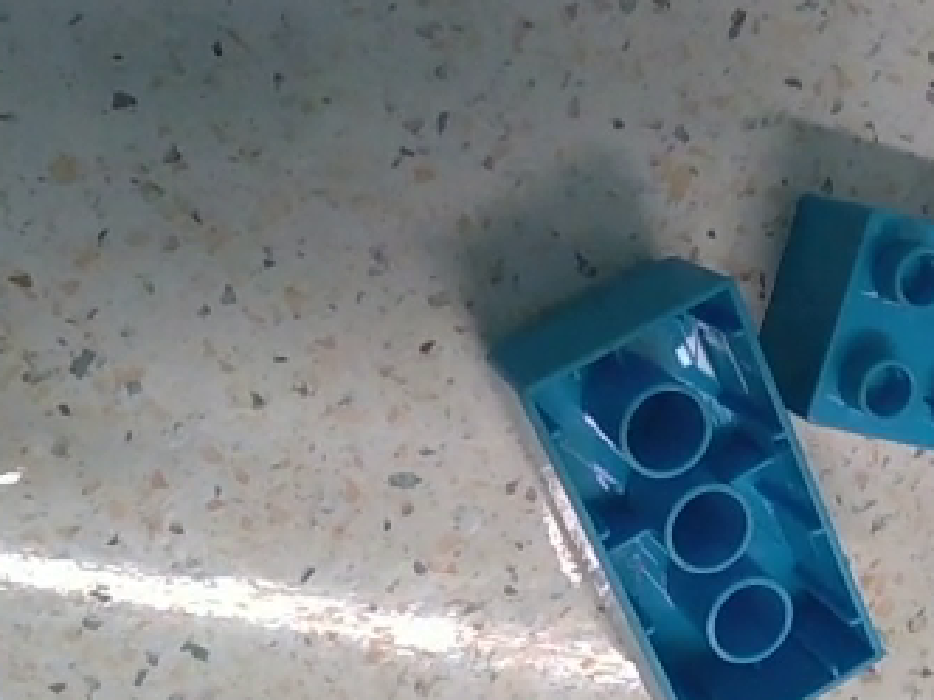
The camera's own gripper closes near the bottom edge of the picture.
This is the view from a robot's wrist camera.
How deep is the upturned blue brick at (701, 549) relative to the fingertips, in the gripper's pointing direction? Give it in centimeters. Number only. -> 5.2
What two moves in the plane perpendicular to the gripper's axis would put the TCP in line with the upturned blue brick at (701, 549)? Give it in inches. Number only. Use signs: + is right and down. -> (1.0, 1.1)
